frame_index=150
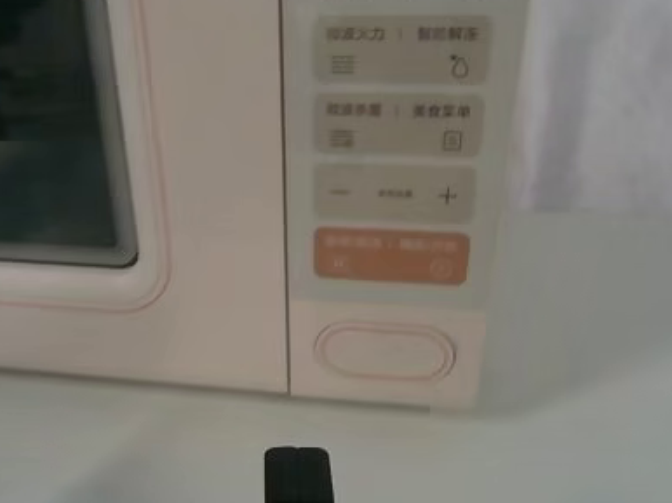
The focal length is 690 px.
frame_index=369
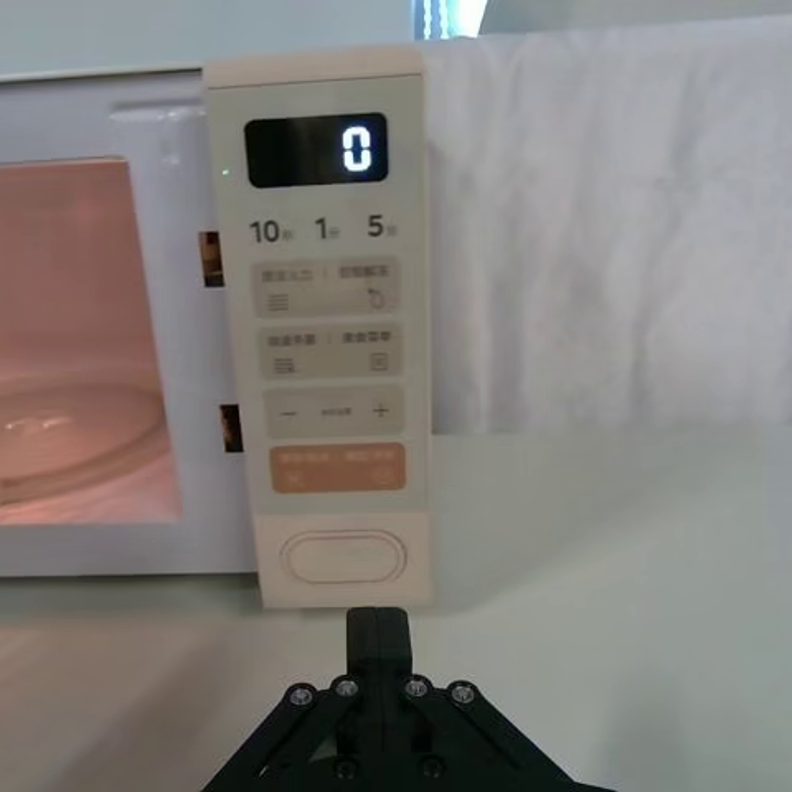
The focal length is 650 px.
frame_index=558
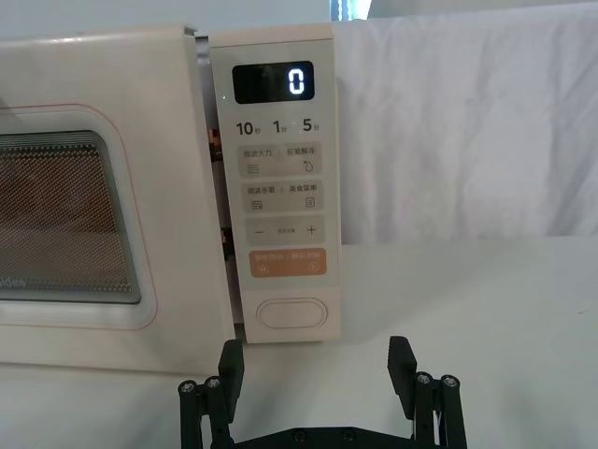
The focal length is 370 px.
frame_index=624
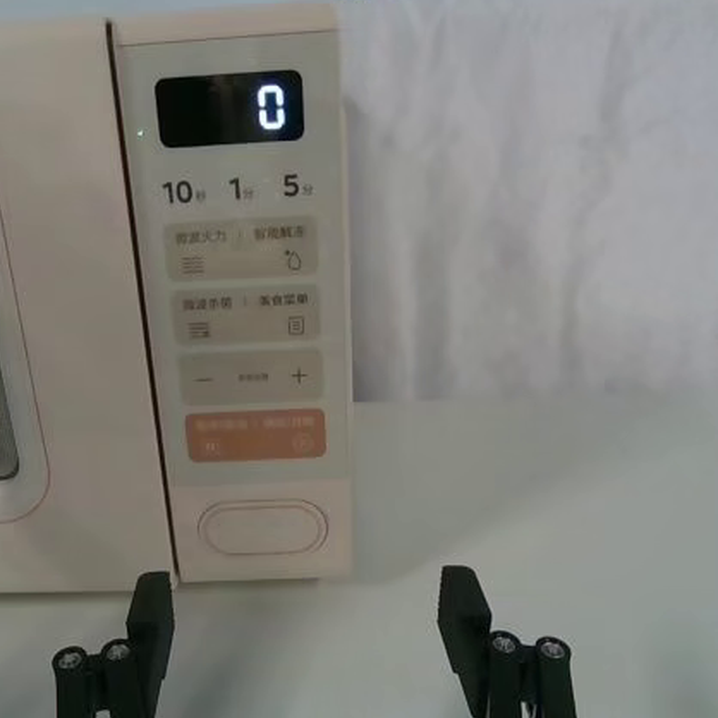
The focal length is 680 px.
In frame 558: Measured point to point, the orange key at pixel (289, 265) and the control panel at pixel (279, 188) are six centimetres apart.
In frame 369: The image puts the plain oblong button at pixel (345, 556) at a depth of thirty centimetres.
